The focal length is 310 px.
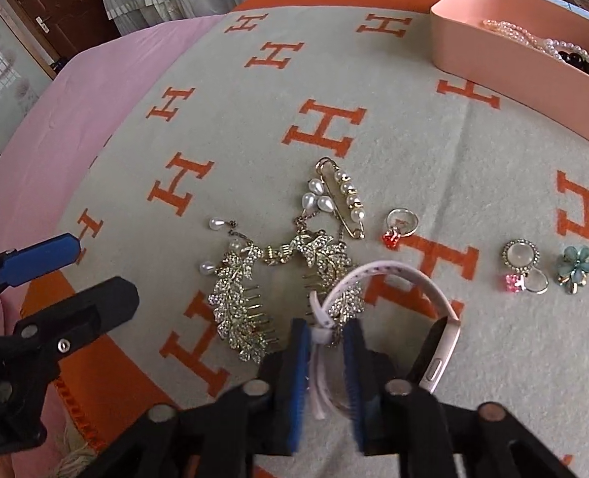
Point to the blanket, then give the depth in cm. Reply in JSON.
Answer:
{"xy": [424, 140], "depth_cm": 16.3}

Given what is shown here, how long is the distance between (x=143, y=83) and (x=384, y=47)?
605 mm

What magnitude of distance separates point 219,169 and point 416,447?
0.626 feet

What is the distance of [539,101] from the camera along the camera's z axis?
0.142 metres

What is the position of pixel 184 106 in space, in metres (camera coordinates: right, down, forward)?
(-0.102, -0.120, 0.253)

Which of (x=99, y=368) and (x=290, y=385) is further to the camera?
(x=99, y=368)

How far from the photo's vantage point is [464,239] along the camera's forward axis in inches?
5.25

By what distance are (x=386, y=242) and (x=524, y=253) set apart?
0.071 meters

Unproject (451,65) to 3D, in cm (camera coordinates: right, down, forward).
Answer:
(10.8, -12.5, 17.4)

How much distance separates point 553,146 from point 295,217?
168 millimetres

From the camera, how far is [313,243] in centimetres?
15.2

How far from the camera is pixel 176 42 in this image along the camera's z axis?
0.646m

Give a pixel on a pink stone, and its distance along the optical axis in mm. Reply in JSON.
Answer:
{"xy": [524, 285], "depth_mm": 114}

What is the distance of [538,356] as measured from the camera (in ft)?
0.326

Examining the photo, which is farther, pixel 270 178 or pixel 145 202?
pixel 145 202

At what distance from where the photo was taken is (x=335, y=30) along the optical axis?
0.799ft

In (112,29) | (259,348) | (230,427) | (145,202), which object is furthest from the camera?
(112,29)

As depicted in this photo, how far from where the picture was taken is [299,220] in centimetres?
16.3

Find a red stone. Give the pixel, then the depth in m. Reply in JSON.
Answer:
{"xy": [399, 224], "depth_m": 0.147}

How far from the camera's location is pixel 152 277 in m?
0.182
